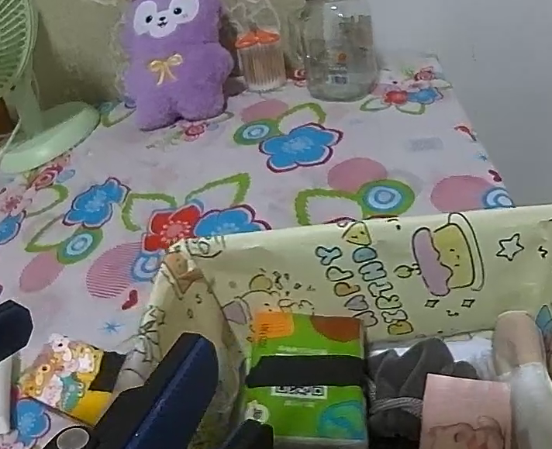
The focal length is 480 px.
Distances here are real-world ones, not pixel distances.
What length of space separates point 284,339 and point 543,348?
0.127m

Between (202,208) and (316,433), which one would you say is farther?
(202,208)

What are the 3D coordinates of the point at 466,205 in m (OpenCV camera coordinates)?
(0.151, -0.015, 0.360)

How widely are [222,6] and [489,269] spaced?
565mm

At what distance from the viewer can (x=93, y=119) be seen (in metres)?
0.653

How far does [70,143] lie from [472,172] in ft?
1.688

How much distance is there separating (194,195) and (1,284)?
21.5 cm

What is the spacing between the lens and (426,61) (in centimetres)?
60.7

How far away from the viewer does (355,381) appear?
204 millimetres

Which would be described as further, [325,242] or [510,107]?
[510,107]

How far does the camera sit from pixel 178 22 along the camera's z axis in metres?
0.552

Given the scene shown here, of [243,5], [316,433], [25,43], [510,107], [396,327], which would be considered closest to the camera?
[316,433]

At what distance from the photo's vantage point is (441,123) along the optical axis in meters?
0.468

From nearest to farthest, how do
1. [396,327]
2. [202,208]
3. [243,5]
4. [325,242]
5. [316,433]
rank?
[316,433] < [325,242] < [396,327] < [202,208] < [243,5]

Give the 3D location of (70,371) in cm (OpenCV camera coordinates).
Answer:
(-13.8, 9.3, 28.1)

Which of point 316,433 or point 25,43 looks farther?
point 25,43

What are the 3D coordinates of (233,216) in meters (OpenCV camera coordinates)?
(-0.037, -0.006, 0.412)

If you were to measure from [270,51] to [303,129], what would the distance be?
0.142 metres

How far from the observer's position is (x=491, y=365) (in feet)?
0.758

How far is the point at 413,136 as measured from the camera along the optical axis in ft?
1.507

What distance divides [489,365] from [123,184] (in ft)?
1.320

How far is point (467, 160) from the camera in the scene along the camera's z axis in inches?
16.12

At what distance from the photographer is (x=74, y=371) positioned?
0.282 metres
